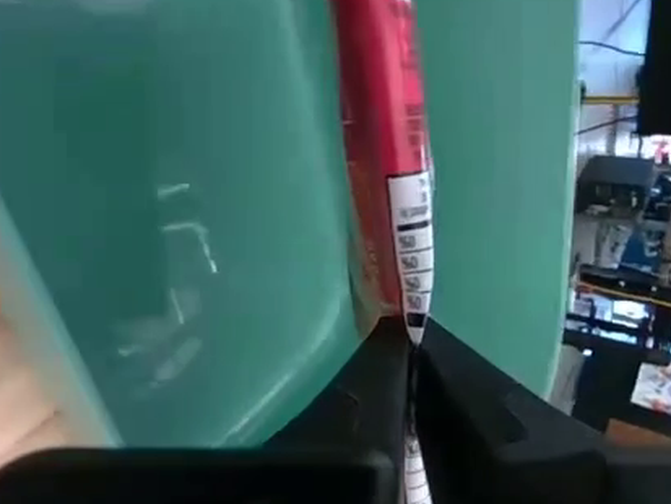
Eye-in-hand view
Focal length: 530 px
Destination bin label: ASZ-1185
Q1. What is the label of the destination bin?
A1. The destination bin label is ASZ-1185.

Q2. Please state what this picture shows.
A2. The picture shows a red package with a white printed panel at the tips of a dark gripper, in front of a green, smooth-surfaced container.

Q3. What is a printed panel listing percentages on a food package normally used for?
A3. It is normally used to inform consumers about the nutritional content of the food.

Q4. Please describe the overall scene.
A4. A dark gripper at the bottom of the view is positioned at a red package bearing a white panel with black print. A glossy green container fills much of the view behind it. A cluttered indoor area with cables and dark equipment is visible on the right.

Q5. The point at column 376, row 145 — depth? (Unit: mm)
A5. About 90 mm.

